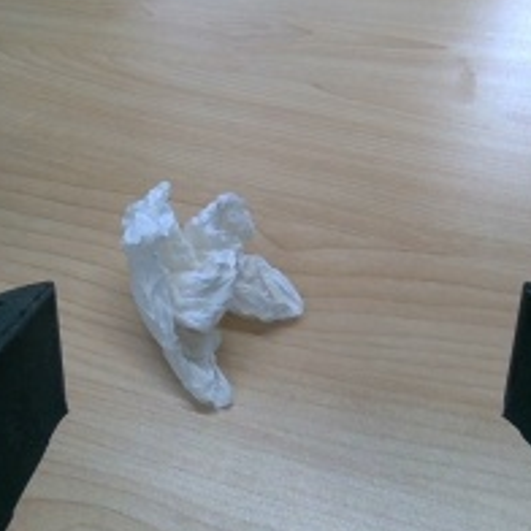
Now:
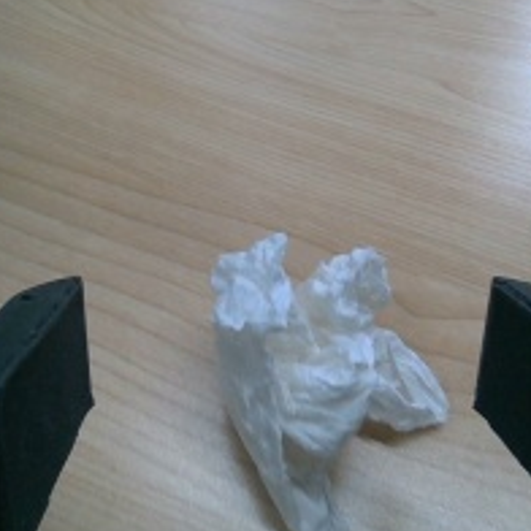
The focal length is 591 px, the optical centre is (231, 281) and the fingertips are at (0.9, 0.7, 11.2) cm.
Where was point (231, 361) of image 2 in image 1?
[133, 271]
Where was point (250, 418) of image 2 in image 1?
[152, 308]
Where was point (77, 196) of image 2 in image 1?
[28, 193]
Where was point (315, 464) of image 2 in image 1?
[201, 341]
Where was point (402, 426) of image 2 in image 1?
[266, 318]
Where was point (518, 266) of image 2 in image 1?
[366, 209]
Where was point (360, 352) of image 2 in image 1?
[224, 258]
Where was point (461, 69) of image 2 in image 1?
[330, 72]
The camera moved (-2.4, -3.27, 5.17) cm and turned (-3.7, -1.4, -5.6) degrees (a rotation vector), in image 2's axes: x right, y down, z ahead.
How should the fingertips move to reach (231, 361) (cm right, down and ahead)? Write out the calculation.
Same point in image 1: (133, 271)
Lens distortion: small
Without the rotation = (133, 271) rotated by (3.7, 1.4, 5.6) degrees = (151, 224)
Parallax in y = 224 - 361 = -137 px
Pixels from centre = 224 - 281 = -57 px
Depth = (focal length * move down - pixels from centre * move ahead) / parallax = (591 * (-3.27) - (-57) * 5.17) / (-137) = (-1932.57 - (-294.69)) / (-137) = -1637.88 / (-137) = 12.0 cm
Right of the camera = (x - centre x) * depth / focal length = (231 - 231) * 12.0 / 591 = 0.0 cm
Down from the camera = (y - centre y) * depth / focal length = (361 - 281) * 12.0 / 591 = 1.6 cm
From the fingertips = (right, down, depth) - fingertips = (0.0, 1.6, 12.0) - (0.9, 0.7, 11.2) = (-0.9, 0.9, 0.8) cm
Is that point where the fingertips would close? maybe
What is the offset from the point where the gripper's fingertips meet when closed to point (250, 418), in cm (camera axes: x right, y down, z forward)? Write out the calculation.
Same point in image 1: (152, 308)
Lens distortion: small
Without the rotation = (152, 308) rotated by (3.7, 1.4, 5.6) degrees = (166, 263)
Parallax in y = 263 - 418 = -155 px
Pixels from centre = 263 - 281 = -18 px
Depth = (focal length * move down - pixels from centre * move ahead) / parallax = (591 * (-3.27) - (-18) * 5.17) / (-155) = (-1932.57 - (-93.06)) / (-155) = -1839.51 / (-155) = 11.9 cm
Right of the camera = (x - centre x) * depth / focal length = (250 - 231) * 11.9 / 591 = 0.4 cm
Down from the camera = (y - centre y) * depth / focal length = (418 - 281) * 11.9 / 591 = 2.8 cm
From the fingertips = (right, down, depth) - fingertips = (0.4, 2.8, 11.9) - (0.9, 0.7, 11.2) = (-0.5, 2.1, 0.7) cm
Is that point where the fingertips would close? no
